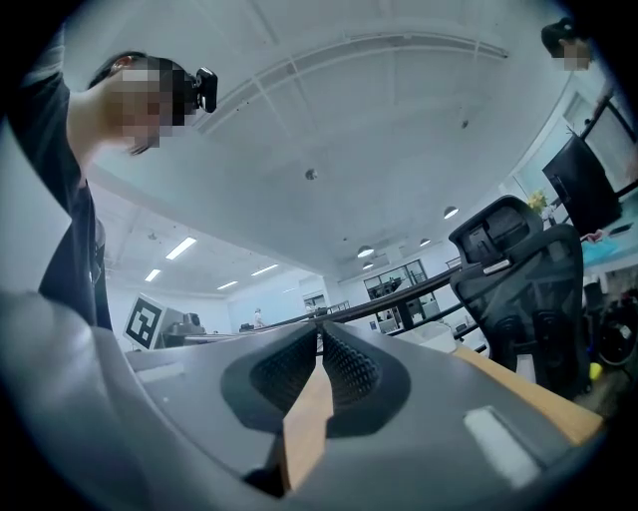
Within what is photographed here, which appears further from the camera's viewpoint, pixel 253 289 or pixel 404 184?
pixel 253 289

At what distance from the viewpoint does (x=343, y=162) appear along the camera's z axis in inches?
110.37

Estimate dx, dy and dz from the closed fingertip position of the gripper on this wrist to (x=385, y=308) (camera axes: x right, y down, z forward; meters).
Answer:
(0.413, 0.315, 0.750)

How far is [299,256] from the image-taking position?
11.702 ft

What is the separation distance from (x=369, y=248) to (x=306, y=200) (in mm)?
2277

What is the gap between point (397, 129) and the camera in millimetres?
2292

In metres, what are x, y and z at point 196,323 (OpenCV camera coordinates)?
(-0.185, 0.112, 0.177)

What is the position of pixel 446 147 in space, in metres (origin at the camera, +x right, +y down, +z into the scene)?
(3.164, -2.561, 2.670)

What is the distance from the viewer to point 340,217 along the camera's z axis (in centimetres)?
427.4

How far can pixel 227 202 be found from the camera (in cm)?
181.4

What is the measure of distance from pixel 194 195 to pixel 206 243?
9.021ft

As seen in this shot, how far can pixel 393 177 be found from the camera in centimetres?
341.8

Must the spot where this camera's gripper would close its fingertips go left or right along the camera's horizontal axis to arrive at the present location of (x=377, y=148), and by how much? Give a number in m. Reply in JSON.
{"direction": "right", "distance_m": 1.182}

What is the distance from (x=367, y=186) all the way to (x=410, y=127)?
5.418 feet

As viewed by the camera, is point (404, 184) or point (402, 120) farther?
point (404, 184)

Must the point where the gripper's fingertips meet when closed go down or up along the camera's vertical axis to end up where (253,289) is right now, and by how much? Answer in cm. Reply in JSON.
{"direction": "down", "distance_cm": 153.5}

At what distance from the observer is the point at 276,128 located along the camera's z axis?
6.311 ft

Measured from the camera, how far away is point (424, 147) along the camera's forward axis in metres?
2.697

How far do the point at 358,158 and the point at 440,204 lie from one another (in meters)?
4.003

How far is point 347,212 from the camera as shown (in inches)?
164.54

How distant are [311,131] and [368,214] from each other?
118.09 inches

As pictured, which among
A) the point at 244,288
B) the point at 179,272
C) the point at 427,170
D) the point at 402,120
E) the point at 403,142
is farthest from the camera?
the point at 244,288

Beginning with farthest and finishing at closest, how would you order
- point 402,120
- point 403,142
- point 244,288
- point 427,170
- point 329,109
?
1. point 244,288
2. point 427,170
3. point 403,142
4. point 402,120
5. point 329,109

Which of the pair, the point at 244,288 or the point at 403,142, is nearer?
the point at 403,142

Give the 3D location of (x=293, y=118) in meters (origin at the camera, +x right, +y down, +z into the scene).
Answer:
(-0.398, -1.999, 1.856)

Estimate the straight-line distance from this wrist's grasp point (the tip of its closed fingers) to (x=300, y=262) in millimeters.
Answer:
3467

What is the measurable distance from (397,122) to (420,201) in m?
3.125
